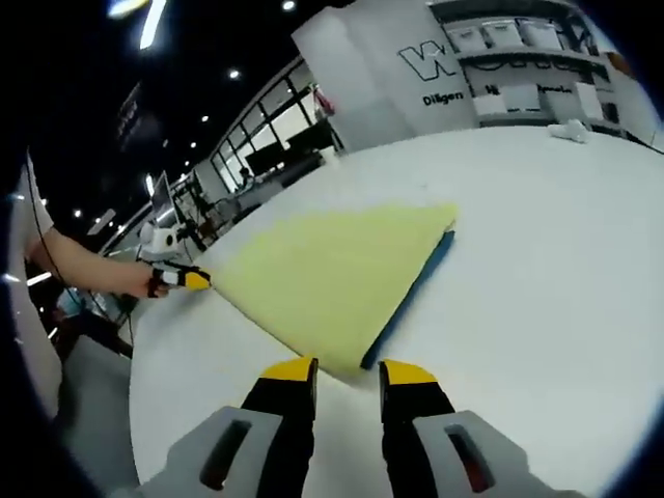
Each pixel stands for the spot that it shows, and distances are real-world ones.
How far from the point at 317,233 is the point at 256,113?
4.834 metres

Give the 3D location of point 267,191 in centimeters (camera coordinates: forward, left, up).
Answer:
(229.3, 88.3, 77.8)

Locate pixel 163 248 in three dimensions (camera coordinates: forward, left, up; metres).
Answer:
(0.315, 0.350, 0.022)

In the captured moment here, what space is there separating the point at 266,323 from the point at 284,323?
2.8 centimetres

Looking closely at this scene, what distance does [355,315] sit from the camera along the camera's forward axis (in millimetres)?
163

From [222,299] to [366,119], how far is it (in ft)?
3.861

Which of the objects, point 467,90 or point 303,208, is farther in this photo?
point 467,90

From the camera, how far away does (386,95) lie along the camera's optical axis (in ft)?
6.312

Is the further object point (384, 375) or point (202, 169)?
point (202, 169)

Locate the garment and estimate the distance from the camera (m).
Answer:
(327, 275), 0.226 m

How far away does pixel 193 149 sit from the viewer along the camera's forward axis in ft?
13.565

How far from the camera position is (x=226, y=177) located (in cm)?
521.9

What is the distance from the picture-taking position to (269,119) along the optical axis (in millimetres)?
3593

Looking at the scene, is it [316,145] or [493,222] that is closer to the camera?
[493,222]

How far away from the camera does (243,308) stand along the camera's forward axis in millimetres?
246

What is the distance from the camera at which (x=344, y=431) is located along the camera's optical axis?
0.326 feet

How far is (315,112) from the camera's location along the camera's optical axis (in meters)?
2.219

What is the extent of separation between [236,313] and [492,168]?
450mm
